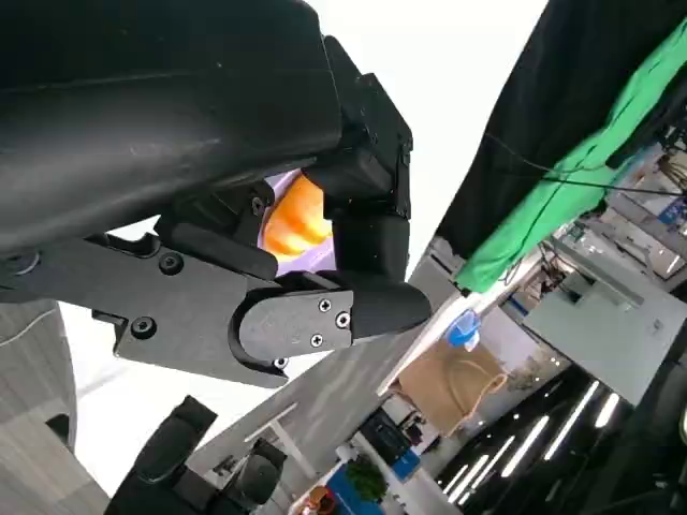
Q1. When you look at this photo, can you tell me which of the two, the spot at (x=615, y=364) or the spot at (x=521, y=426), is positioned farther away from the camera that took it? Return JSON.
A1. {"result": "spot at (x=521, y=426)"}

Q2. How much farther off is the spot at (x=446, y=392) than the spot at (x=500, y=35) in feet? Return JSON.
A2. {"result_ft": 3.2}

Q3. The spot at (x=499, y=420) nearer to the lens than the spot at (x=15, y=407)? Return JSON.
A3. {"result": false}

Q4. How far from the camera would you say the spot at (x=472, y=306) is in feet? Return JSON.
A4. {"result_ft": 4.6}

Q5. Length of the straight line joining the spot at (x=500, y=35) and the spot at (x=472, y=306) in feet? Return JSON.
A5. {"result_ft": 3.5}

